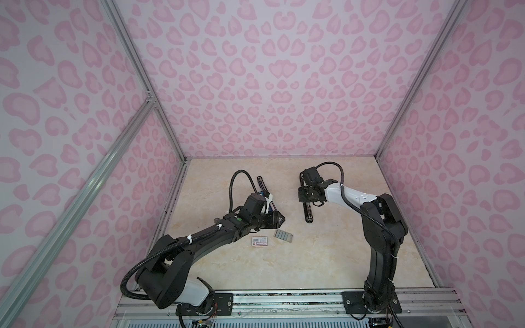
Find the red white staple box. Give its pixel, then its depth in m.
(256, 241), 0.888 m
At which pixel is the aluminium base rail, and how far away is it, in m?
(239, 308), 0.744 m
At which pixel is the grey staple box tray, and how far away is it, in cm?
(283, 235), 91.8 cm
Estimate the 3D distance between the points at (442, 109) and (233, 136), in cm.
95.2
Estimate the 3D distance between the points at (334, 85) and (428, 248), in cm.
84.5
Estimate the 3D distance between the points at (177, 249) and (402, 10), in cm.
105.8
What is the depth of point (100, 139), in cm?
68.3
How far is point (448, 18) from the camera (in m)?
0.741
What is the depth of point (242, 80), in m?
0.915
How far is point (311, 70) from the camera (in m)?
0.894
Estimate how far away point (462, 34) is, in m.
0.721
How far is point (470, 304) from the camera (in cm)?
72.4
